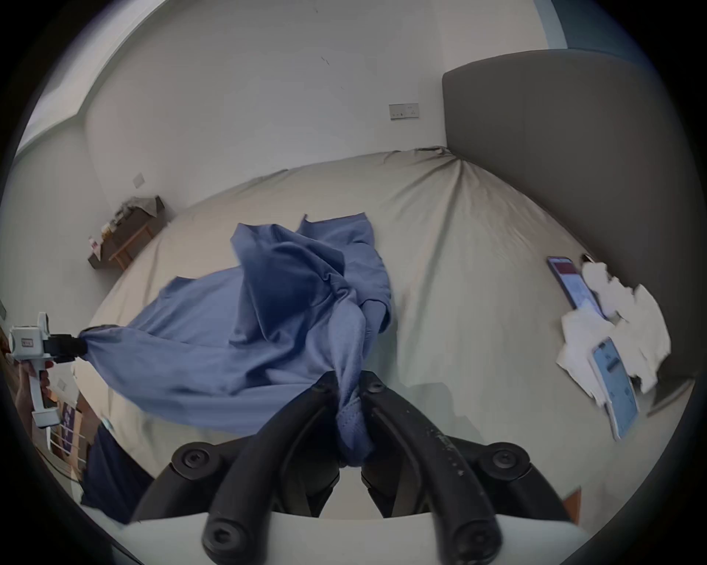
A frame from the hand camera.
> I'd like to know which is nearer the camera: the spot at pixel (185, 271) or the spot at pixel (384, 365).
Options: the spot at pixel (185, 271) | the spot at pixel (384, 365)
the spot at pixel (384, 365)
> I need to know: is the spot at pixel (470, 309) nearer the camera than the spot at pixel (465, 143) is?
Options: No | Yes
Yes
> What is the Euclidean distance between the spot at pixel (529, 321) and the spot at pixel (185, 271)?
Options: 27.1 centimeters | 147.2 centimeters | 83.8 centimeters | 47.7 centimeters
83.8 centimeters
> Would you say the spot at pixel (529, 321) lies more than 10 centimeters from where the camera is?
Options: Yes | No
Yes
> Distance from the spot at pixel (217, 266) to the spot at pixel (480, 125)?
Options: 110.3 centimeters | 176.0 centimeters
110.3 centimeters
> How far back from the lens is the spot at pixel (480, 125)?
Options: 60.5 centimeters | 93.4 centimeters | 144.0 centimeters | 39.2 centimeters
60.5 centimeters
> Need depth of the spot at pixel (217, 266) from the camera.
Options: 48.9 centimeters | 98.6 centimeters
48.9 centimeters
